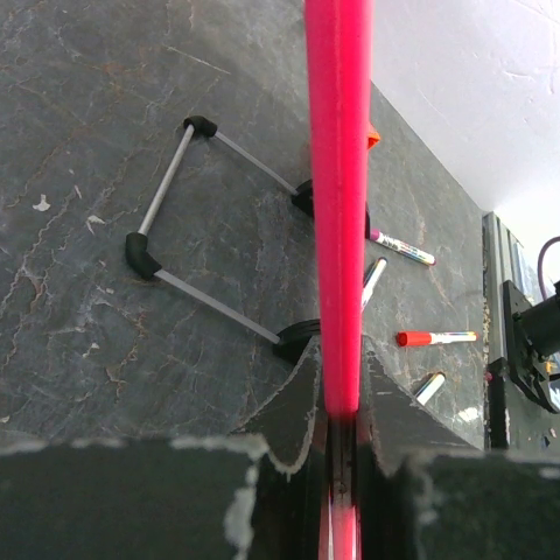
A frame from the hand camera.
Exercise: find the lateral displacement from the fingertips to the marker at (378, 238). A rough figure will do.
=> 29mm to the right
Estimate depth: the marker at (378, 238). A rough figure will do.
=> about 474mm
